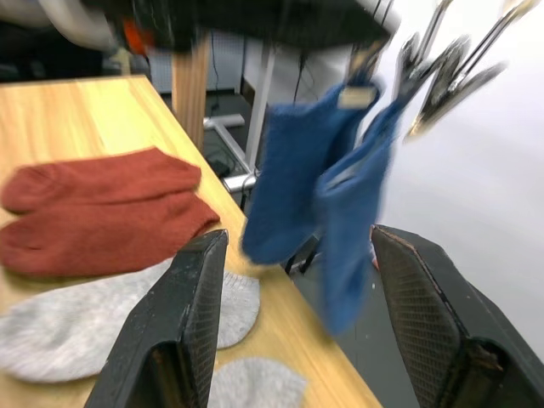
From where the picture was taken, the spot at pixel [28, 286] is about 0.269m away.
The spot at pixel [81, 364] lies at roughly 0.229m from the camera.
Between the spot at pixel [33, 218] and the spot at pixel [212, 180], the greater distance from the camera belongs to the spot at pixel [212, 180].
The range from the camera to the spot at pixel [332, 145] is 0.238m.
The vector from the spot at pixel [85, 293] to the spot at pixel [332, 145] has a length of 0.224m.
The depth of the spot at pixel [85, 293] is 0.263m.
The distance between the lens and the spot at pixel [282, 345] is 0.269m.
The segment joining the spot at pixel [28, 286] and the spot at pixel [33, 218] has a length of 0.063m.
